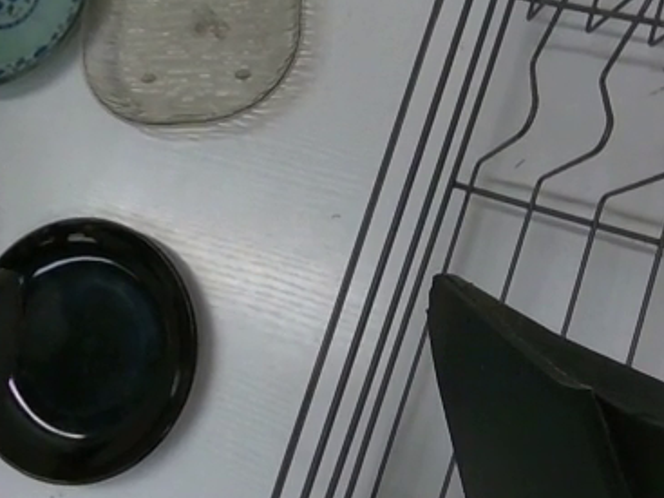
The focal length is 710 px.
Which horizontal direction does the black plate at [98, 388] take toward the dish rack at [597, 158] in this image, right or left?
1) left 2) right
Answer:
2)
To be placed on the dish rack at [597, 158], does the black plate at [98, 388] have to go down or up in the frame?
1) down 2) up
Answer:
2)
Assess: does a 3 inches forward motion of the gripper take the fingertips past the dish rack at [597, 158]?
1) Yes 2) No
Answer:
2)
